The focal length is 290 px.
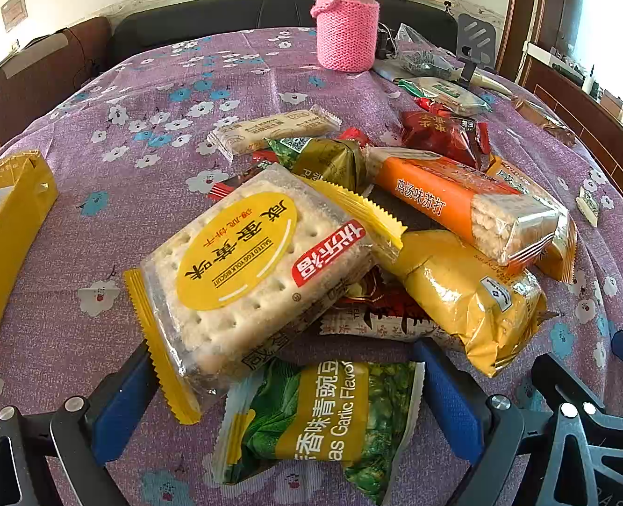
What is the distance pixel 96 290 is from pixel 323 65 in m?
0.305

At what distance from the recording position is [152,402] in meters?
0.078

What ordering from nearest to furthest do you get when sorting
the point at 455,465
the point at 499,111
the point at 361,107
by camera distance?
1. the point at 455,465
2. the point at 361,107
3. the point at 499,111

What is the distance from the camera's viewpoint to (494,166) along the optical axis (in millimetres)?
174

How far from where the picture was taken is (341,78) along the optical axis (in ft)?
0.811

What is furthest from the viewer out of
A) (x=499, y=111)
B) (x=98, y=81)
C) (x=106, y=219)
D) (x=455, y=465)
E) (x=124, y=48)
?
(x=124, y=48)

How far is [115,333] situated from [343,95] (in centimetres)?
23.5

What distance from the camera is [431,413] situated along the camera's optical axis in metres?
0.083

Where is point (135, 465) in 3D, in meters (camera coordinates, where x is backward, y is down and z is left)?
(-0.062, 0.071, 0.057)

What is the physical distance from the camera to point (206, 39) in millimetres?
383

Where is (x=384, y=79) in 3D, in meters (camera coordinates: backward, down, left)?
(-0.257, -0.181, -0.080)

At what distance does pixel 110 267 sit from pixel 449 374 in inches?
5.56

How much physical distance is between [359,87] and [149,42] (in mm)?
1218

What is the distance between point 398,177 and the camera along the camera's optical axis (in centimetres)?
12.4

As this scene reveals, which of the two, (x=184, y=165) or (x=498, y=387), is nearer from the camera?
(x=498, y=387)

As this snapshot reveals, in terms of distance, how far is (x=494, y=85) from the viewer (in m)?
0.293

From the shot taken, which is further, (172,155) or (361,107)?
(361,107)

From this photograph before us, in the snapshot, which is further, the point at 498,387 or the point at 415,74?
the point at 415,74

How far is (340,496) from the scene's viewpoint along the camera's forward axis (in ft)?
0.212

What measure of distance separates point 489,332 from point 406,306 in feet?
0.112

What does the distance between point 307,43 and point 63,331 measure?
0.434 m

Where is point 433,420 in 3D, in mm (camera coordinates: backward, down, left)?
(-81, 57, -43)

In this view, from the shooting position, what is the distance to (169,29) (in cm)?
82.8
